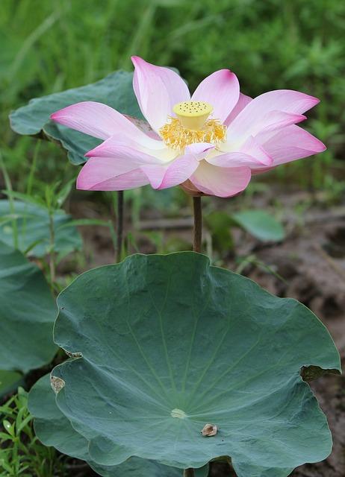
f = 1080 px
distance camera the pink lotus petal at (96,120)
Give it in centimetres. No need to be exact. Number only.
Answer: 85
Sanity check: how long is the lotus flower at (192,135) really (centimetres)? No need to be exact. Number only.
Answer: 21
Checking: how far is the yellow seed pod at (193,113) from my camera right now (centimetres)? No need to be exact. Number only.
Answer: 88
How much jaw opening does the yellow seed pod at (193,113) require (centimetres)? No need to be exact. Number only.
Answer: 3
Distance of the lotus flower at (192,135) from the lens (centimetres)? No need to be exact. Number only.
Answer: 89
